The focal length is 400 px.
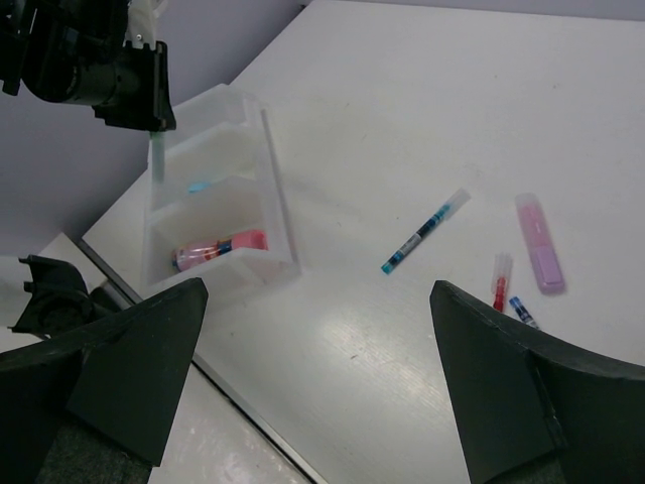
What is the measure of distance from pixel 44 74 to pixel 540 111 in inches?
21.25

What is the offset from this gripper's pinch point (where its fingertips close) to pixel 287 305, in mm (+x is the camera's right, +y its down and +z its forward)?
(-48, 61, 336)

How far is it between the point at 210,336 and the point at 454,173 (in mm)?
371

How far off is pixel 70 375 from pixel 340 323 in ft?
1.26

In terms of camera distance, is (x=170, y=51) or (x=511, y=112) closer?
(x=511, y=112)

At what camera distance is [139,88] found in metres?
0.41

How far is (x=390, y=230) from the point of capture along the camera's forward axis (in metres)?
0.49

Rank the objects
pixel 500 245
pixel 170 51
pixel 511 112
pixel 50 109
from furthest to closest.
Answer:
pixel 170 51
pixel 50 109
pixel 511 112
pixel 500 245

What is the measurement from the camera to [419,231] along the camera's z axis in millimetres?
468

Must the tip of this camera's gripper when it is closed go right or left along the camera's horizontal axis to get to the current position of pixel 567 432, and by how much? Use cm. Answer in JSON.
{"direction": "right", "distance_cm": 4.4}

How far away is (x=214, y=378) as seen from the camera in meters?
0.47

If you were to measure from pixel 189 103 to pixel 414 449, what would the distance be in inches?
23.98

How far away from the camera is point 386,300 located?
1.457 ft

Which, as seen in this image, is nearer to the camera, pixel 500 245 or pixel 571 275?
pixel 571 275

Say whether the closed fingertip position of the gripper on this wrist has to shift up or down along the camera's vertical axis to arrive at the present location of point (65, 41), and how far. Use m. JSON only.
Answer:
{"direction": "up", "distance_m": 0.180}

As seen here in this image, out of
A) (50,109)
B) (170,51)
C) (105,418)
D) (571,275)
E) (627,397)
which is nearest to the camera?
(627,397)

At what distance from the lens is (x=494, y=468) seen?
0.302 feet

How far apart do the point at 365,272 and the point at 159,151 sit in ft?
1.24

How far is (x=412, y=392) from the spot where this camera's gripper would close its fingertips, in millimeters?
282

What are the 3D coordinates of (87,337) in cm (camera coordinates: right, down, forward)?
(-5.5, 2.2, 8.9)

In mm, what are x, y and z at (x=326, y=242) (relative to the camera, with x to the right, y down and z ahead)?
(-7, 4, 514)

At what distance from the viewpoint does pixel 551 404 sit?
6.8cm

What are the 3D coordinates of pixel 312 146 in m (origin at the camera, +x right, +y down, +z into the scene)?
(-0.029, -0.144, 0.619)

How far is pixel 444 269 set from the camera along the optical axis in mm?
440

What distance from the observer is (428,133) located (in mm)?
552

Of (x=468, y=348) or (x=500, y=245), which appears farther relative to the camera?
(x=500, y=245)

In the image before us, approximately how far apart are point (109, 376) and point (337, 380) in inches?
13.92
